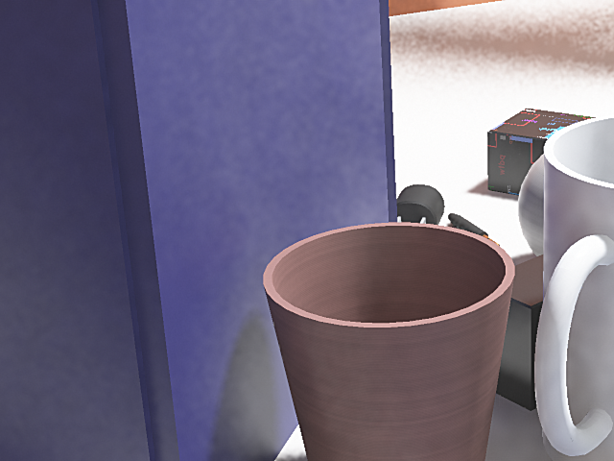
What distance is the spot at (42, 77) from the camera at?
about 373 mm
I'm wondering how far the spot at (395, 45) is from the plug at (467, 226).
about 393 mm
Say which is more distant from the camera: the plug at (467, 226) or the spot at (395, 45).
the spot at (395, 45)
